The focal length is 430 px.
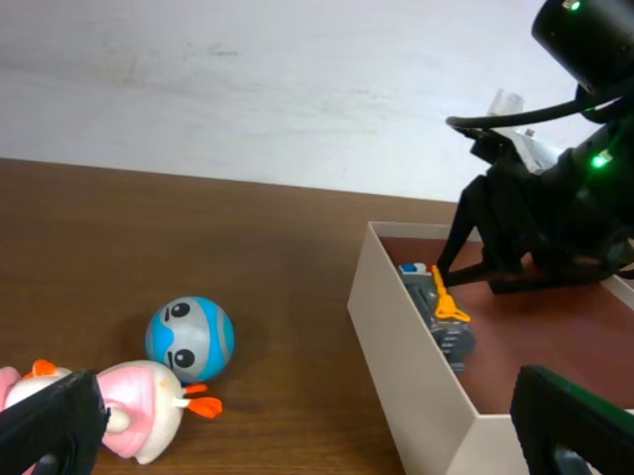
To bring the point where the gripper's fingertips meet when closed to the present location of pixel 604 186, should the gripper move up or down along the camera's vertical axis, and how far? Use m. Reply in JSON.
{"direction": "up", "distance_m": 0.062}

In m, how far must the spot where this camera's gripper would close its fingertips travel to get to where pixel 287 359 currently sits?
0.250

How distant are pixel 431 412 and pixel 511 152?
0.185 metres

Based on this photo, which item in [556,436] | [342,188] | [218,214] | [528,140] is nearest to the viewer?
[556,436]

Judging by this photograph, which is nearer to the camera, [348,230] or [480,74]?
[348,230]

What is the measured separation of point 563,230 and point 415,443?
15.7 cm

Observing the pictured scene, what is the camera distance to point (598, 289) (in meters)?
0.359

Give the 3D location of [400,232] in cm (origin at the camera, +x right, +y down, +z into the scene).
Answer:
(7.2, -0.4, 37.2)

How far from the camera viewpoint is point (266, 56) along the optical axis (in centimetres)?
54.1

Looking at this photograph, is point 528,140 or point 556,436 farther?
point 528,140

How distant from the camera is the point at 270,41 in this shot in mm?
532

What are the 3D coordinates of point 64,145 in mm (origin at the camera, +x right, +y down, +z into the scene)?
(-339, -123, 567)

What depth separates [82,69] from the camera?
20.63 inches

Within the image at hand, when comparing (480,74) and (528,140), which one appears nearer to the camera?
(528,140)

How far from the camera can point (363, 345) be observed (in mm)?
360

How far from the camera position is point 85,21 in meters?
0.499

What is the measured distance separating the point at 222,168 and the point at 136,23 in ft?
0.672

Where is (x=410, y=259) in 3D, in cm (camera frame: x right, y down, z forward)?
(8.3, 1.9, 38.3)

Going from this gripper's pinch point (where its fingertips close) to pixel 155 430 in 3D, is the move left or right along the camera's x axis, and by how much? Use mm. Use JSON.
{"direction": "left", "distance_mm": 88}

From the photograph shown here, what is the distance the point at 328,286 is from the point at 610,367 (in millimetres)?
248

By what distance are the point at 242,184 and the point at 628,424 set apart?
576 mm

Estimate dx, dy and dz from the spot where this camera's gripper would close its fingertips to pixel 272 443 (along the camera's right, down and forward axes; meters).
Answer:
(-0.026, 0.098, 0.176)

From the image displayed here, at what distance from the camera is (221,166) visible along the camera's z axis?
0.608 meters

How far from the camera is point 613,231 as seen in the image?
0.245m

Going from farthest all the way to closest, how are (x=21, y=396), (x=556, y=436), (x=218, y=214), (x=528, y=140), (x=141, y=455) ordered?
(x=218, y=214), (x=528, y=140), (x=141, y=455), (x=21, y=396), (x=556, y=436)

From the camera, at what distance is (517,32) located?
561mm

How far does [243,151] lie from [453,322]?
39.3 centimetres
